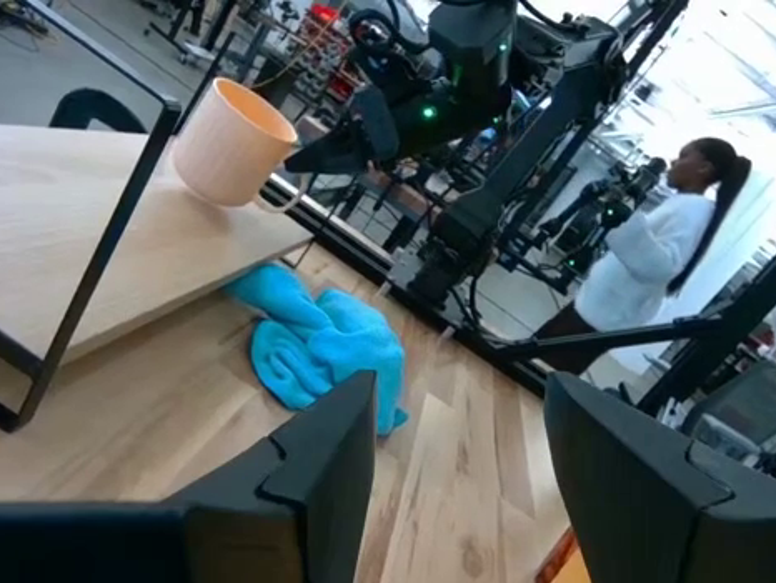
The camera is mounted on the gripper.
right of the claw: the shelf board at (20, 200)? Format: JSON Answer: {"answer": false}
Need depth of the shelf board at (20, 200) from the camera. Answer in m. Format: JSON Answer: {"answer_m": 0.331}
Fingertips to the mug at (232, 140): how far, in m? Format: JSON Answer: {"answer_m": 0.439}
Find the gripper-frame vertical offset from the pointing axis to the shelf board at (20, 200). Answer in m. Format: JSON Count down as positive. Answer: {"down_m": -0.003}
